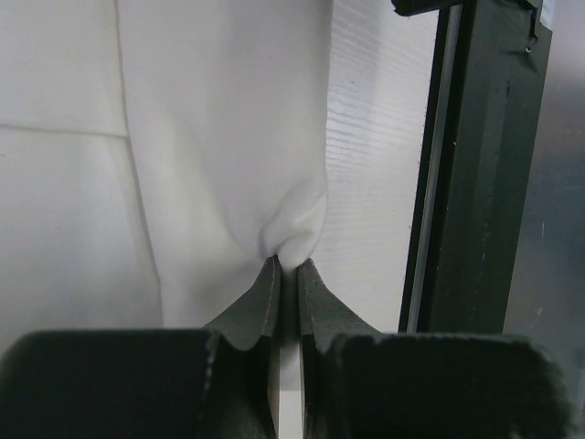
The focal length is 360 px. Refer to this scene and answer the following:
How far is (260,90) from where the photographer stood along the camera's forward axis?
0.163 m

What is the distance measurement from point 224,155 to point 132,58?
0.163 ft

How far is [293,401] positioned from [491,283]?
8.95 inches

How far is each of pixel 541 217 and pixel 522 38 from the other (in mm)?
188

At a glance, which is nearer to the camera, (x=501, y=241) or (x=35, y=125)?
(x=35, y=125)

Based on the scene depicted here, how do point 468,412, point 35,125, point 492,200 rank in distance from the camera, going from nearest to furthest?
point 468,412 → point 35,125 → point 492,200

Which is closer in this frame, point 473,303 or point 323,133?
point 323,133

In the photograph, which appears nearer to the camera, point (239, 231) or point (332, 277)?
point (239, 231)

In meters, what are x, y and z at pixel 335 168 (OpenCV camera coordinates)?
(0.024, -0.033, 0.202)

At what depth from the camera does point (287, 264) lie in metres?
0.144

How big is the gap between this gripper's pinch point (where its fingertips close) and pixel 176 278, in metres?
0.048

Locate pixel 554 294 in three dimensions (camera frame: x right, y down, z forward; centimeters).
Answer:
(33.0, 8.2, 44.7)

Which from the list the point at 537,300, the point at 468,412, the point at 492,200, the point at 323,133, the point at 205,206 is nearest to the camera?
the point at 468,412

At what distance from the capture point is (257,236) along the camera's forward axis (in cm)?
15.8

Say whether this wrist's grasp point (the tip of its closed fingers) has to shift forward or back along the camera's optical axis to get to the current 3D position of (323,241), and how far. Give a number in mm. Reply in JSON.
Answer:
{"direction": "forward", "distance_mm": 55}

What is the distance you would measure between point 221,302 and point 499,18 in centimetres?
29.7

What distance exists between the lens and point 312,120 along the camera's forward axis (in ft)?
0.591

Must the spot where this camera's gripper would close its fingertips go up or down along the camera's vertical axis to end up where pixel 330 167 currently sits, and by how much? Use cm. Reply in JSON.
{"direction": "up", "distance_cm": 5.1}

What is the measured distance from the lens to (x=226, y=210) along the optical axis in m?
0.158

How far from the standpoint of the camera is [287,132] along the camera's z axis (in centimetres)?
17.2

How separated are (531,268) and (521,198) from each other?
0.314 ft

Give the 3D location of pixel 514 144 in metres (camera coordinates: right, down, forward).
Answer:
(0.199, -0.075, 0.319)

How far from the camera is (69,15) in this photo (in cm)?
11.6

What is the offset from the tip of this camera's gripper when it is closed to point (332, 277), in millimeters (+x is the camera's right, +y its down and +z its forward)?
(25, 12, 63)

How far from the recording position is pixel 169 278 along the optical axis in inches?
5.98

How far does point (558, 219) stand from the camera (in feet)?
1.374

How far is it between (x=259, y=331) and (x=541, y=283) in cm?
45.4
